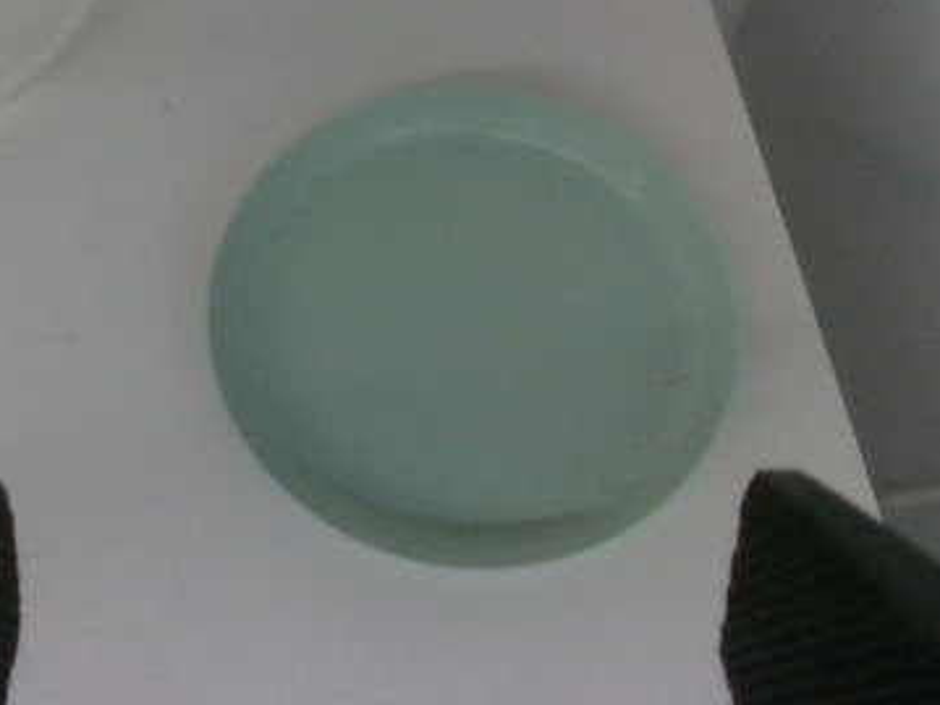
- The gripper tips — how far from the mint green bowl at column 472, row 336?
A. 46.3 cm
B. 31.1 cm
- B.
